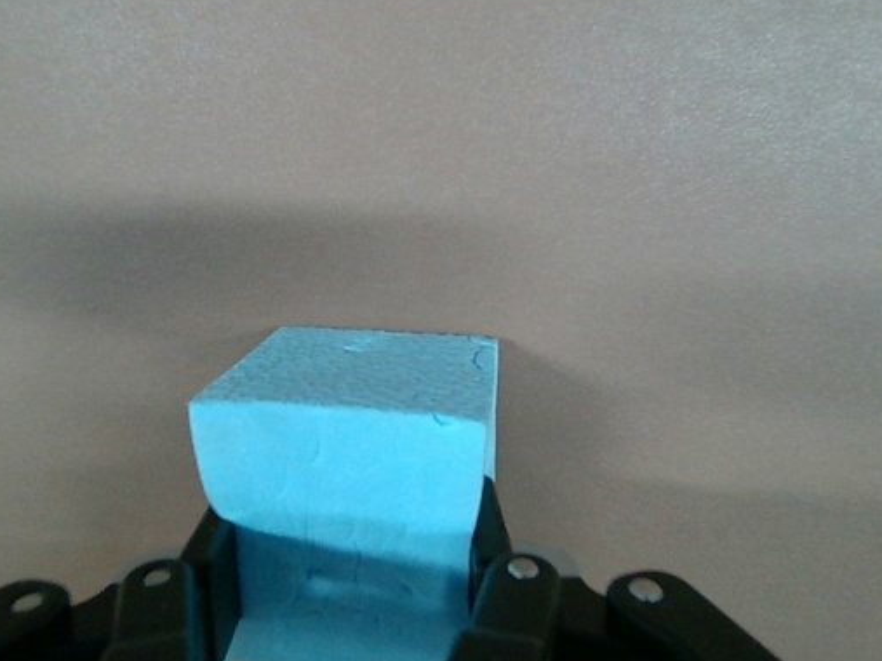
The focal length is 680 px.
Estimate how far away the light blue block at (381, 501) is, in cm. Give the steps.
Actual size ≈ 5.1 cm
Opposite edges: (211, 501), (479, 501)
Size in the image = 479 - 211 = 268 px
Distance = focal length · actual size / size in the image = 680 · 5.1 / 268 = 12.9 cm
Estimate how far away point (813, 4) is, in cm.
16.1
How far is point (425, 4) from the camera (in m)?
0.17
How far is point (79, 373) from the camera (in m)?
0.20
